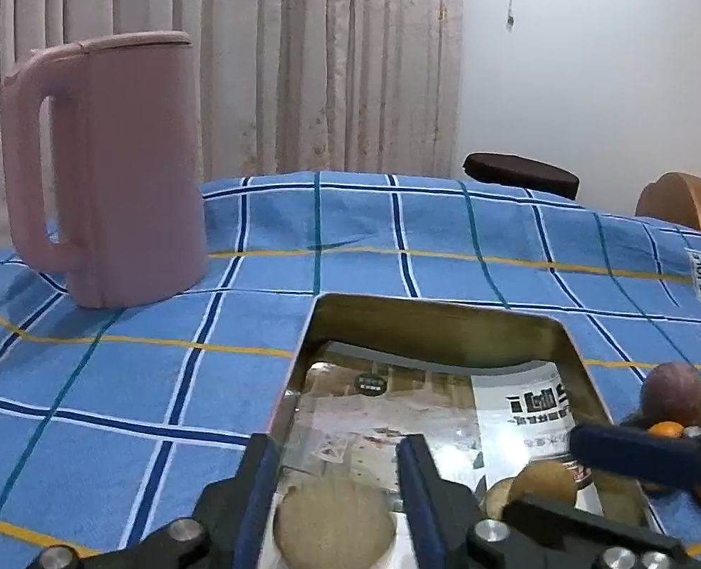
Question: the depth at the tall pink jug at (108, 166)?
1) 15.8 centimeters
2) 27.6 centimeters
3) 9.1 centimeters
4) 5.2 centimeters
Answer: 2

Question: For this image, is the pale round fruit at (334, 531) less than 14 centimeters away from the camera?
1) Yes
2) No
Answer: 1

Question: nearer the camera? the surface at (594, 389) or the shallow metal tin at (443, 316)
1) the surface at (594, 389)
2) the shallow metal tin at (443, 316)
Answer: 1

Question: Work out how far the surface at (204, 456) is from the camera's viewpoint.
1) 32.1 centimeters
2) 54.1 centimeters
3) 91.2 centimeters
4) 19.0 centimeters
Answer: 4

